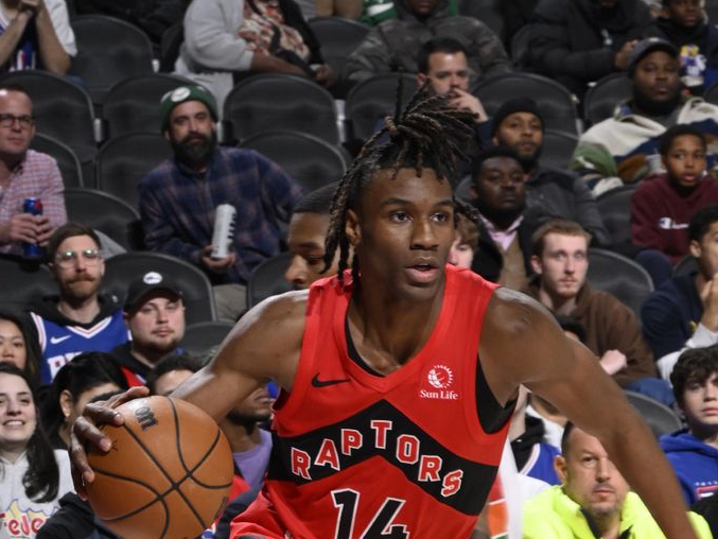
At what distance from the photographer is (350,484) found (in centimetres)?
659

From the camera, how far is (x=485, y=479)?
677 cm

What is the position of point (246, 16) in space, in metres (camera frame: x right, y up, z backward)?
(-0.69, 1.56, -18.62)

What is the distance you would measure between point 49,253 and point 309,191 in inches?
116

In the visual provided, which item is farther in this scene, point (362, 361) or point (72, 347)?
point (72, 347)

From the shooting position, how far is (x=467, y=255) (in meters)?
13.4

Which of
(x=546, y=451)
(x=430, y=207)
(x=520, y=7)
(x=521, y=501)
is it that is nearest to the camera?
(x=430, y=207)

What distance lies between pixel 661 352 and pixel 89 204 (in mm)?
3216

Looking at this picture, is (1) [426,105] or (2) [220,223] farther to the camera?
(2) [220,223]

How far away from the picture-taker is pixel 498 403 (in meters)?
6.67

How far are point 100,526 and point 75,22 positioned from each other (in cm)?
922

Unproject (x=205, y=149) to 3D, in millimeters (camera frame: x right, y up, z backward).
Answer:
(-807, 632, -15809)

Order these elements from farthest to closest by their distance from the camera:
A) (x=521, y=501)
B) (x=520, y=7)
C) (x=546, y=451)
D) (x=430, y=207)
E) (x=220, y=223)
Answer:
1. (x=520, y=7)
2. (x=220, y=223)
3. (x=546, y=451)
4. (x=521, y=501)
5. (x=430, y=207)

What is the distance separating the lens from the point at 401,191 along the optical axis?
652 centimetres

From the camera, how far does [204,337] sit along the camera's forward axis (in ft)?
45.3

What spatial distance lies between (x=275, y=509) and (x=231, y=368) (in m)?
0.37

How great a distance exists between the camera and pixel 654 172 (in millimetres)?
17579

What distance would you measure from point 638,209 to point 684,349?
2.79 m

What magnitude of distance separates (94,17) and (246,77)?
4.00 feet

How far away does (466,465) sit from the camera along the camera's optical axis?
6.66m

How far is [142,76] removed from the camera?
58.5ft

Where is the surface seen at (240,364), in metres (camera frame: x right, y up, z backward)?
(-0.26, -0.21, -6.67)
